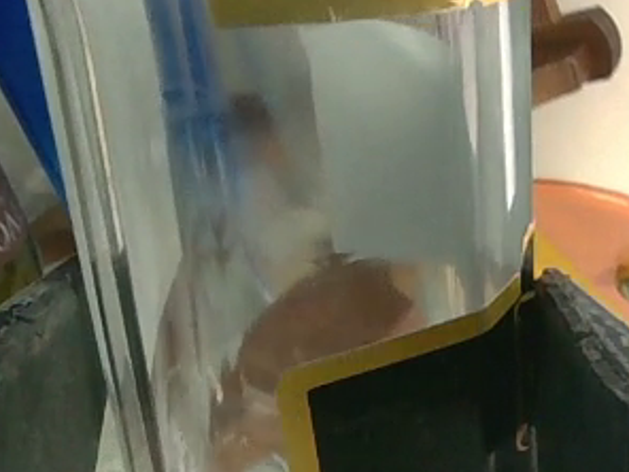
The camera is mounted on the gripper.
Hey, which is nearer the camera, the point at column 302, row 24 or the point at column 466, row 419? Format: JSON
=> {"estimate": "point at column 302, row 24"}
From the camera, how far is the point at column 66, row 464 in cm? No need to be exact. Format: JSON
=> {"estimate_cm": 11}
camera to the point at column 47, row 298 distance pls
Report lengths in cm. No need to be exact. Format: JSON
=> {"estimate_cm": 12}
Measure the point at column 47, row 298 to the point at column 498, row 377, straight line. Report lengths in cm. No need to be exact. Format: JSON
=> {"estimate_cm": 6}
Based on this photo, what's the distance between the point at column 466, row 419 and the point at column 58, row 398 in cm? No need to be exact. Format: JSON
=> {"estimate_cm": 6}
